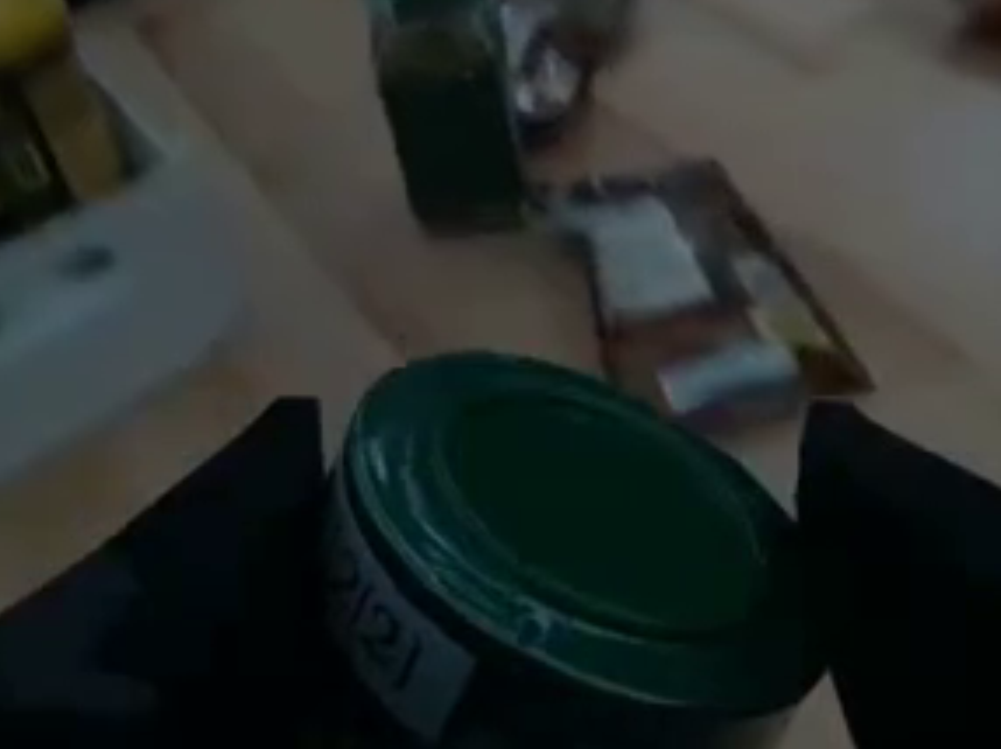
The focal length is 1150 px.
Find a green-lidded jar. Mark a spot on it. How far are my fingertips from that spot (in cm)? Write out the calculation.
Where the fingertips would meet: at (581, 445), depth ≈ 10.9 cm
Green-lidded jar: at (558, 551), depth ≈ 8.7 cm
Ahead = object depth - fingertip depth = 8.7 - 10.9 = -2.2 cm
Right of the fingertips ≈ -0.4 cm
Down from the fingertips ≈ 0.5 cm
Distance = √(ahead² + right² + down²) = √((-2.2)² + (-0.4)² + 0.5²) = 2.3 cm
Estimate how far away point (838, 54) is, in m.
0.478
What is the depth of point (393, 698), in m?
0.082
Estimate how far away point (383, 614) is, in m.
0.083
